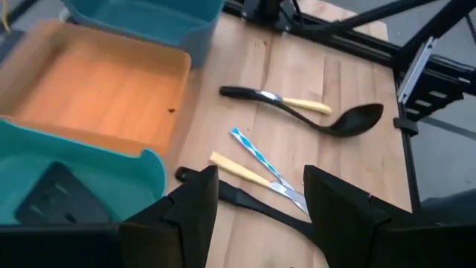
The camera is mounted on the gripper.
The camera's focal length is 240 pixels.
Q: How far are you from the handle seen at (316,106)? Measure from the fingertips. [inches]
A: ~17.1in.
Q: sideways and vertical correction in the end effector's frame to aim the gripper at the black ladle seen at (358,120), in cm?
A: 22.0cm to the right, 7.6cm down.
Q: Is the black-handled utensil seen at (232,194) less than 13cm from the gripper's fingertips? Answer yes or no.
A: No.
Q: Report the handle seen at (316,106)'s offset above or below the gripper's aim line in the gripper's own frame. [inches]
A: 2.4in down.
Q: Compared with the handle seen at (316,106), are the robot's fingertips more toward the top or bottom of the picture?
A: Bottom.
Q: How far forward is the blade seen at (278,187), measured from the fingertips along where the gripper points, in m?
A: ~0.266m.
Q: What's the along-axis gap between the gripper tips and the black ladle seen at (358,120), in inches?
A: ~14.0in.
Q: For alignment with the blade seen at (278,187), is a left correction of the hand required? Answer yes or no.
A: No.
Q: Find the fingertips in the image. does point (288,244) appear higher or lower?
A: Lower.
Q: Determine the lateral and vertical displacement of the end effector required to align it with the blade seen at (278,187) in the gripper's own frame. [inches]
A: 2.2in to the right, 6.7in down.
